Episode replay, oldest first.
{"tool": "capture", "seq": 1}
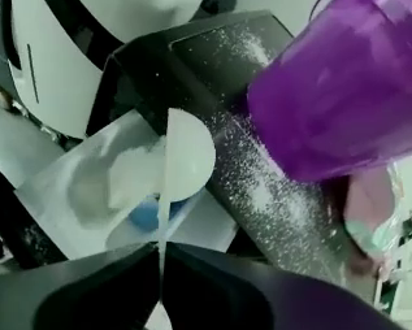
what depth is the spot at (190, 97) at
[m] 0.15 metres
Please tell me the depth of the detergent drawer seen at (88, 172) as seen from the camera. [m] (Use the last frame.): 0.13 metres
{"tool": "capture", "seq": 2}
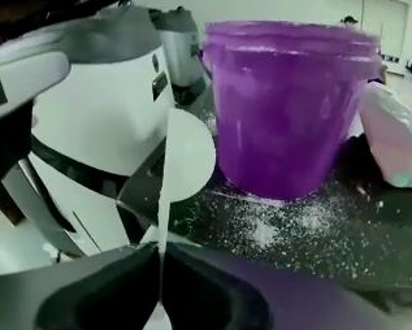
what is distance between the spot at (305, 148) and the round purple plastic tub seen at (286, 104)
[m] 0.05 metres
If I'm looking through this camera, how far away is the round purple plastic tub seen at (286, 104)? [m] 0.14 metres
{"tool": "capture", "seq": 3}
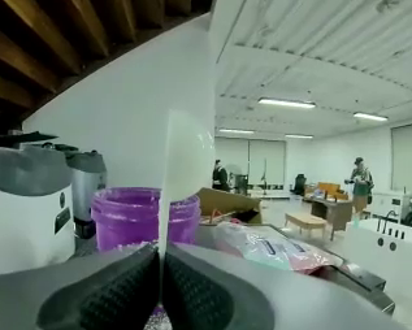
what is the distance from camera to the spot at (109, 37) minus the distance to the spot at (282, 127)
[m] -3.23 metres
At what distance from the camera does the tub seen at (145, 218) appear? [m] 0.21 metres
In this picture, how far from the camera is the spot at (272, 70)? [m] 2.83 metres
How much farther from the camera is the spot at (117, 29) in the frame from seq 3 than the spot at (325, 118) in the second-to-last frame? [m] 1.06 metres
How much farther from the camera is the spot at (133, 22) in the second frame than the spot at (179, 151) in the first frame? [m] 0.26 metres
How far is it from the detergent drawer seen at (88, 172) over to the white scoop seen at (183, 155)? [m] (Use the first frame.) 0.08 metres
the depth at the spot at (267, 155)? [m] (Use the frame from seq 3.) 4.84 metres
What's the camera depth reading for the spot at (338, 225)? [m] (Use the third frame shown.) 3.61 metres
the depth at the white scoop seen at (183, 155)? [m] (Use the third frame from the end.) 0.11 metres
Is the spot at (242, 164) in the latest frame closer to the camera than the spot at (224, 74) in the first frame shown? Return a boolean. false
